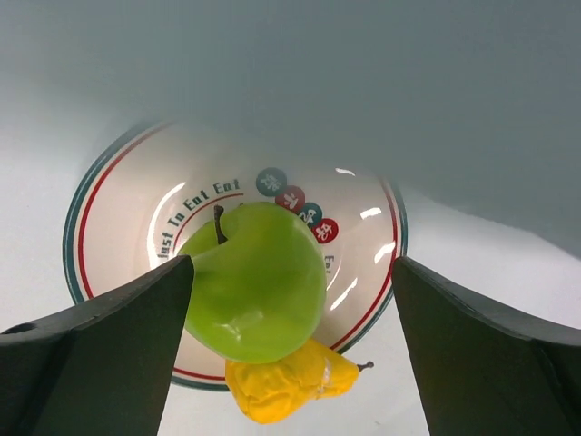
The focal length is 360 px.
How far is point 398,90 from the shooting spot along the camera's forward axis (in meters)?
0.209

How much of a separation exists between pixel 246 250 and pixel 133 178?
81mm

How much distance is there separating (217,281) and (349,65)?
0.134m

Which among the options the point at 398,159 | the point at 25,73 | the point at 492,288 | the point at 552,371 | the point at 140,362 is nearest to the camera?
the point at 552,371

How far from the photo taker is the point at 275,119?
199mm

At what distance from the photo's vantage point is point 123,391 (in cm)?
8.7

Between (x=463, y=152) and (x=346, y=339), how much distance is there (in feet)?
0.489

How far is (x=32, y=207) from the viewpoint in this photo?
197mm

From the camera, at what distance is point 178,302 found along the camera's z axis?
0.434 feet

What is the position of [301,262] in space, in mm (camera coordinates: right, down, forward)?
(4, 22, 158)

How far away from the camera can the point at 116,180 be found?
18.7 cm

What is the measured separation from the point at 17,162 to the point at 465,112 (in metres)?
0.253

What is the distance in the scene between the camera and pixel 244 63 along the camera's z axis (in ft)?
0.615

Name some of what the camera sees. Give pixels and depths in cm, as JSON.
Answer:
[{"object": "lettered white plate", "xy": [109, 201], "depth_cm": 19.2}, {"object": "glossy green apple", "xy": [259, 301], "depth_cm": 14.4}]

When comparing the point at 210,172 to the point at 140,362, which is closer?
the point at 140,362

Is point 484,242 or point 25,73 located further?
point 484,242

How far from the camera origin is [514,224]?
0.266m

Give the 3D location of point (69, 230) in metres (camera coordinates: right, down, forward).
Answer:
(-0.117, 0.010, 0.188)
